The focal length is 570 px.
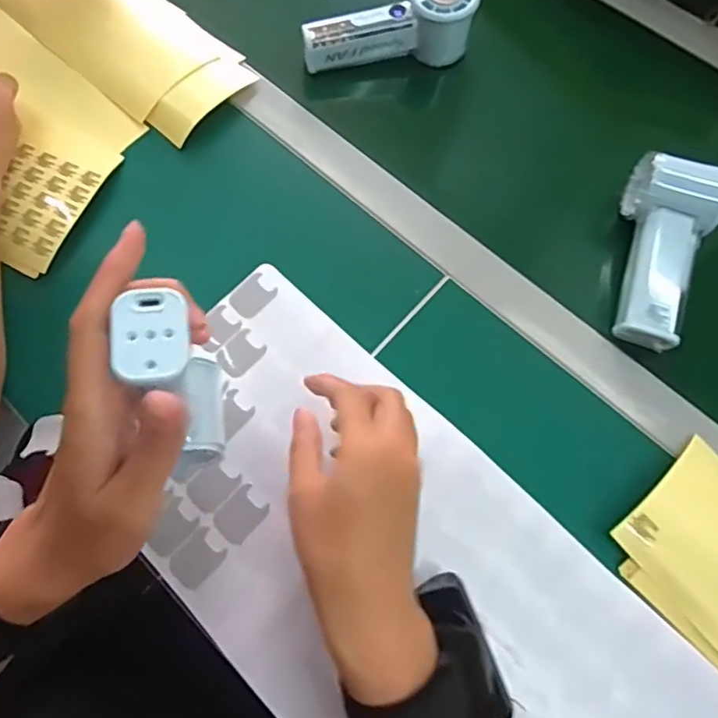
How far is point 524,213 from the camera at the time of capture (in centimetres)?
79.0

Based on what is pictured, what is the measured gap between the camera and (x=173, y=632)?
51.8 centimetres

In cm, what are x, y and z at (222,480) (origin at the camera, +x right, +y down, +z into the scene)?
(-9.2, 8.0, 38.4)

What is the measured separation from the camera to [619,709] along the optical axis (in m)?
0.37

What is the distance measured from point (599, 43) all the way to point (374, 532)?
2.146 ft

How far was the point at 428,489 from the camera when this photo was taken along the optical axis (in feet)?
1.28

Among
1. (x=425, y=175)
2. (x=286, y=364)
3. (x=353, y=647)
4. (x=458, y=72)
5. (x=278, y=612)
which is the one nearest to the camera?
(x=353, y=647)

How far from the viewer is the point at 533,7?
2.211 ft

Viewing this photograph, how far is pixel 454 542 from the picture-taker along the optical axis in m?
0.38

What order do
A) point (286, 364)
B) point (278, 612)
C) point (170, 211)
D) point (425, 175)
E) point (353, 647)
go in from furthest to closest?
point (425, 175), point (170, 211), point (286, 364), point (278, 612), point (353, 647)

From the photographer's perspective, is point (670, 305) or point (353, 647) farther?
point (670, 305)

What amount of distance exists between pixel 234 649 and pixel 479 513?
6.73 inches

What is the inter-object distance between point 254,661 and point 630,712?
0.22 meters

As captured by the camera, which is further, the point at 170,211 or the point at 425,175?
the point at 425,175

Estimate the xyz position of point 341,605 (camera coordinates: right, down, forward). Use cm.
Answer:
(-0.9, 11.5, 28.3)

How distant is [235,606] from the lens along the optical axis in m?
0.36

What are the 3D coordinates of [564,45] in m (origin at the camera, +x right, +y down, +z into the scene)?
(0.250, -0.384, 0.682)

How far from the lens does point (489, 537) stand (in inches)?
15.22

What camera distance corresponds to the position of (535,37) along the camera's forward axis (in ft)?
2.27

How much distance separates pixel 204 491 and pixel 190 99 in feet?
1.06

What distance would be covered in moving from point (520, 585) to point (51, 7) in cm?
59.1

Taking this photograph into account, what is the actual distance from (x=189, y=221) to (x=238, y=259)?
5.7 cm

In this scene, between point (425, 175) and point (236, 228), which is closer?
point (236, 228)
